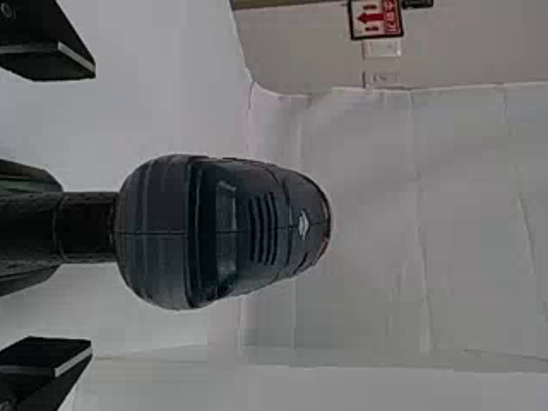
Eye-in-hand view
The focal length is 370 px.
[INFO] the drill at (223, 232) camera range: 9 cm
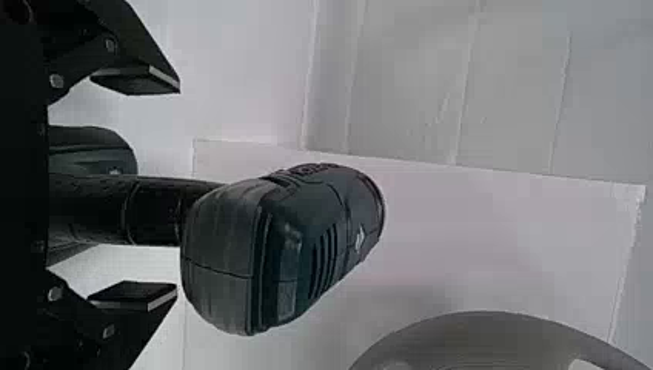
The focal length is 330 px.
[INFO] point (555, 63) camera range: 80 cm
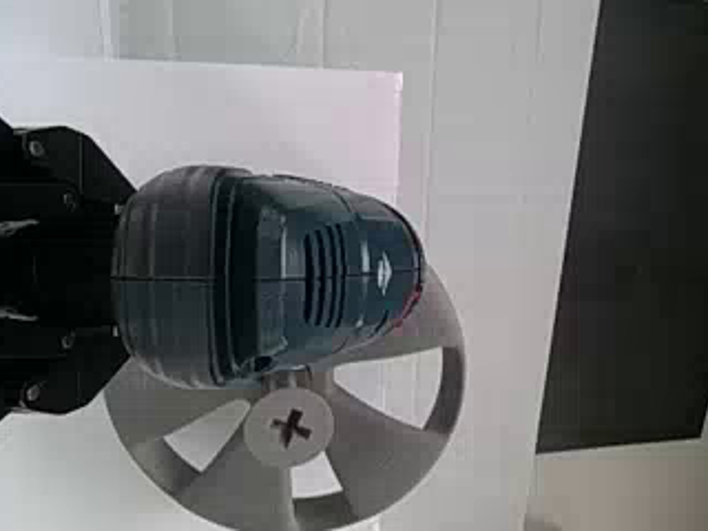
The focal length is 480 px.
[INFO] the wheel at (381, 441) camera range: 38 cm
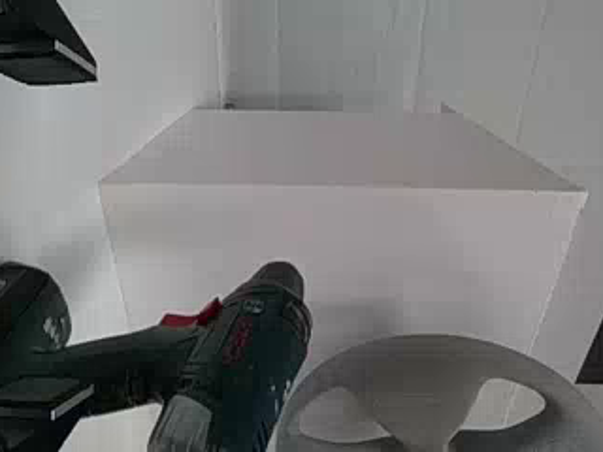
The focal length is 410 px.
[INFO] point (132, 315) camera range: 40 cm
